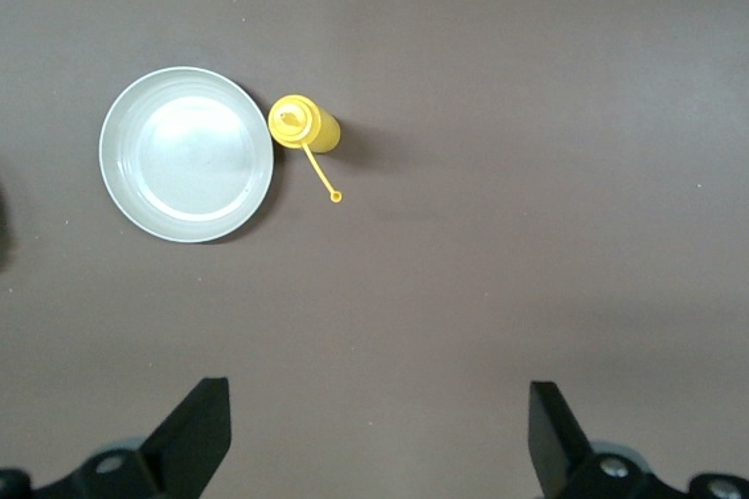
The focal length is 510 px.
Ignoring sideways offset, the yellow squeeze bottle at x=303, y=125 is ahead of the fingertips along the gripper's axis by 11.8 inches.
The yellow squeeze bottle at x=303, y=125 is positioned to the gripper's left.
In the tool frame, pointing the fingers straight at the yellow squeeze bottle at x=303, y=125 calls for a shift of 3.4 inches left and 3.8 inches up.
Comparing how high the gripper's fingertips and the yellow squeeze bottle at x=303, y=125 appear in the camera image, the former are lower.
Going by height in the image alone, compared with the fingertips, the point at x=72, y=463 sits lower.
